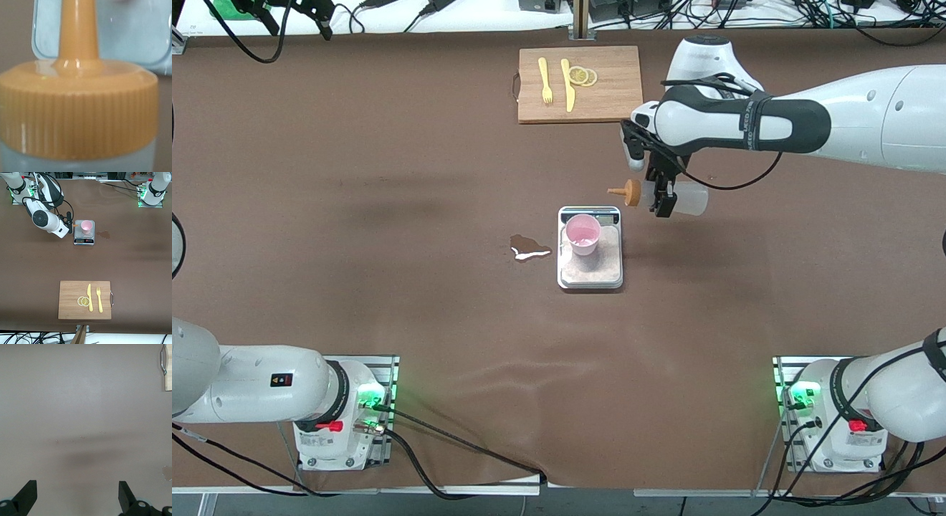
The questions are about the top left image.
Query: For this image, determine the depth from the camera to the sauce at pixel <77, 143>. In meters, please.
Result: 0.072
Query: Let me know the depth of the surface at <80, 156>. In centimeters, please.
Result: 7.3
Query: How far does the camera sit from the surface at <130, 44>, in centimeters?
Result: 25.6
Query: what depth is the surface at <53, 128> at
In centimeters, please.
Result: 7.1
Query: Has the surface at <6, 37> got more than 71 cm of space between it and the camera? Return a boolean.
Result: false
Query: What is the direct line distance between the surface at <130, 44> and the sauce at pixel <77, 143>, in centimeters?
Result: 19.5
